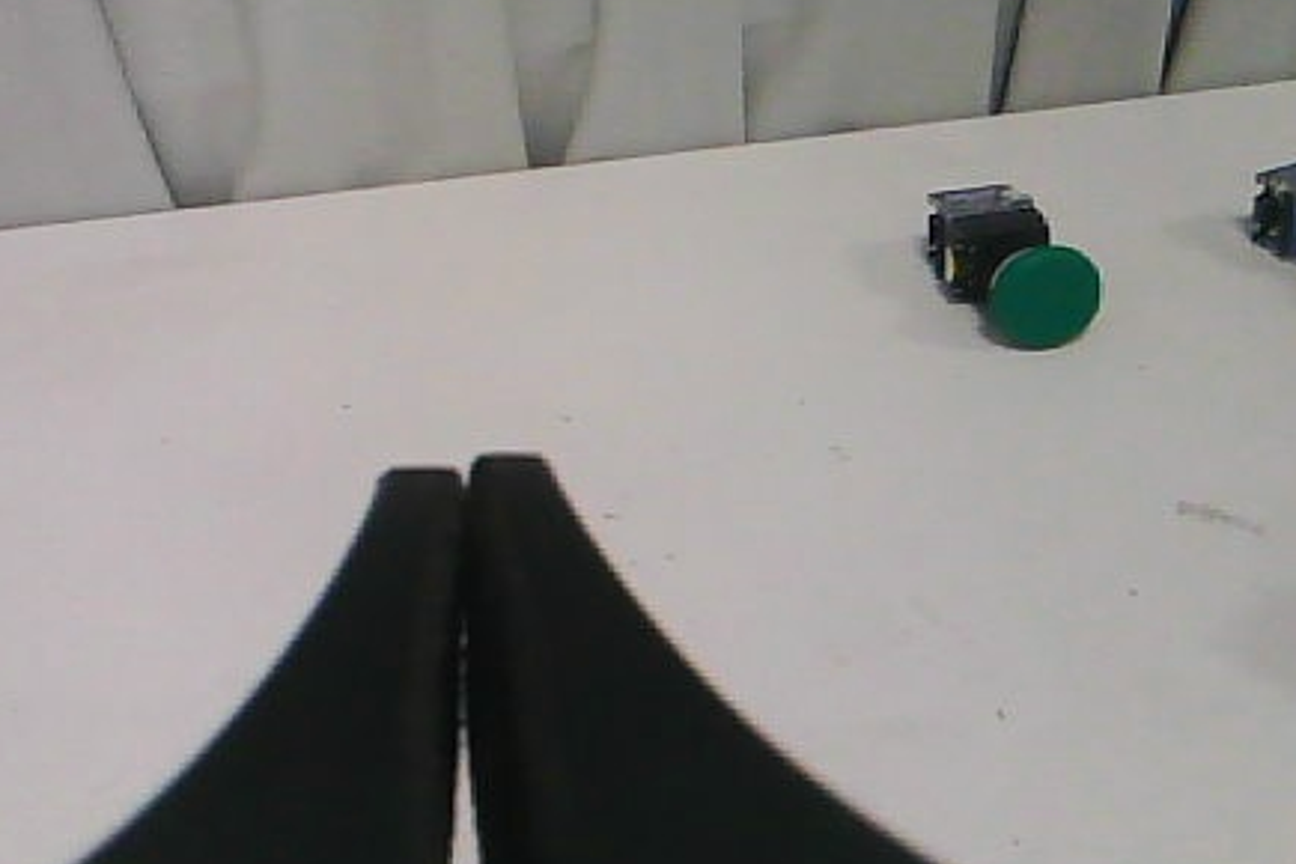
The physical width of the green button @ x=1047, y=287 comes out to 3.6 centimetres.
The range from the camera to the green button @ x=1047, y=287 is 50.5 centimetres.
